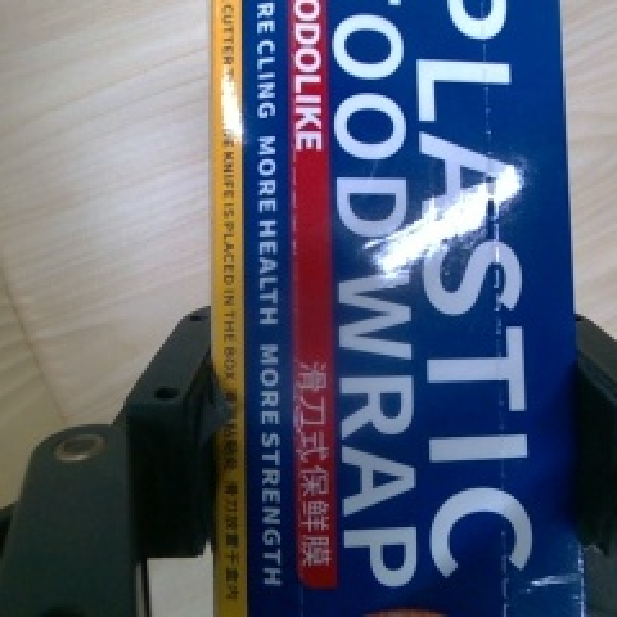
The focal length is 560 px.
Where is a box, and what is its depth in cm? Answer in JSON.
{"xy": [397, 348], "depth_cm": 8.3}
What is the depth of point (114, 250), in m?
0.288
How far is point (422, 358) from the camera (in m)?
0.083
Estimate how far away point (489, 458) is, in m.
0.083
